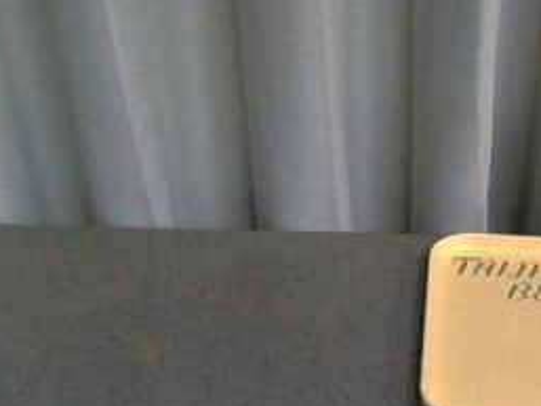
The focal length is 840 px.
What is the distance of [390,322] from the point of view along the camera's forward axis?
57.4 cm

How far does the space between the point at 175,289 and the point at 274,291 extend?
74 mm

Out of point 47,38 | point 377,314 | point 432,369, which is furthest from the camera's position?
point 47,38

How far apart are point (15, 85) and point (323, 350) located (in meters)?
0.330

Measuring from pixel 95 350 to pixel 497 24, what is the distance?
0.354 m

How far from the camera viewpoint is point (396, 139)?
2.188 ft

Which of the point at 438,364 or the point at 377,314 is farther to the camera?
the point at 377,314

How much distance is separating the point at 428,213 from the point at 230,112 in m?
0.176

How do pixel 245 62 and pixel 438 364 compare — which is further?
pixel 245 62

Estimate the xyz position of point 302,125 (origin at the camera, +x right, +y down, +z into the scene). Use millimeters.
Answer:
(25, -57, 641)

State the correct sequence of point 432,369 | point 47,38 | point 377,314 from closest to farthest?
point 432,369
point 377,314
point 47,38

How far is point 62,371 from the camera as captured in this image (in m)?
0.546

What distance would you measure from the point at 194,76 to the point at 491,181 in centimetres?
24.8

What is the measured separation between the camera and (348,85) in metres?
0.641

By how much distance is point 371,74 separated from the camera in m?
0.639

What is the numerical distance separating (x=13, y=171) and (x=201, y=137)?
0.158 meters

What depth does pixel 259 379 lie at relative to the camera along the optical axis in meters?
0.520

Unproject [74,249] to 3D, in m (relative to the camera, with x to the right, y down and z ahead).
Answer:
(-0.158, 0.040, 0.712)

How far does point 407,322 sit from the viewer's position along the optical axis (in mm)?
572

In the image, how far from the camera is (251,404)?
498 millimetres

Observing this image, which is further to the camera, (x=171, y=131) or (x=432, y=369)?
(x=171, y=131)

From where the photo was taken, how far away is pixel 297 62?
0.617 m

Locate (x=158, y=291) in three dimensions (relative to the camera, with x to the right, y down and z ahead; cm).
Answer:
(-8.2, 6.7, 63.9)
